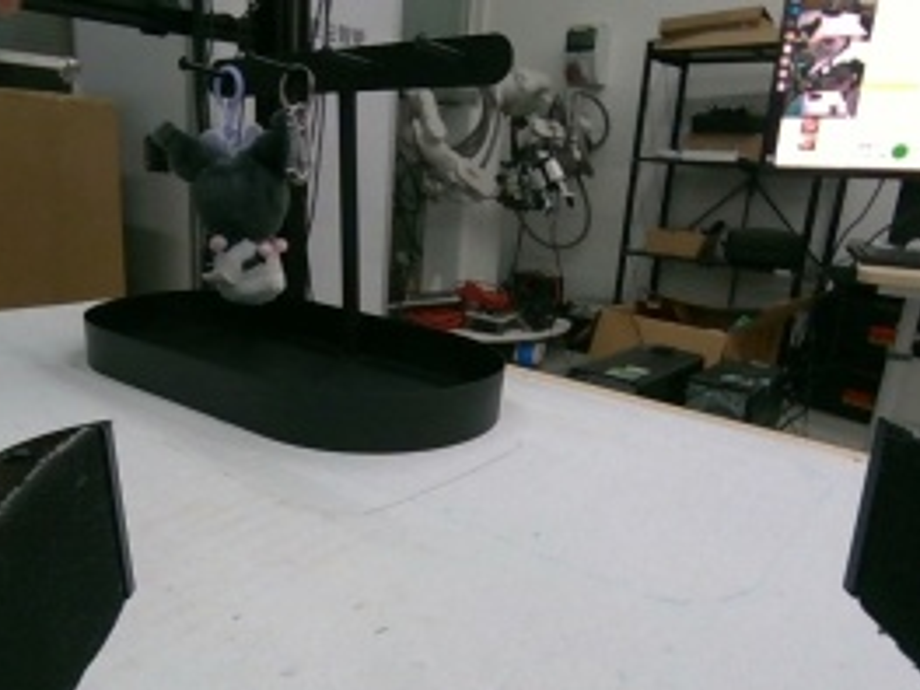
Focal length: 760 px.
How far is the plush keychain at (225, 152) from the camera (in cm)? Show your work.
Actual span: about 14.9 cm
Endpoints: (225, 68), (225, 295)
Span in the image = 295 - 68 = 227 px
Distance from the camera = focal length * actual span / span in the image = 760 * 14.9 / 227 = 49.9 cm
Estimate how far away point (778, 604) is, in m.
0.26
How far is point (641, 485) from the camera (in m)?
0.35
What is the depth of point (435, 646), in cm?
22.4
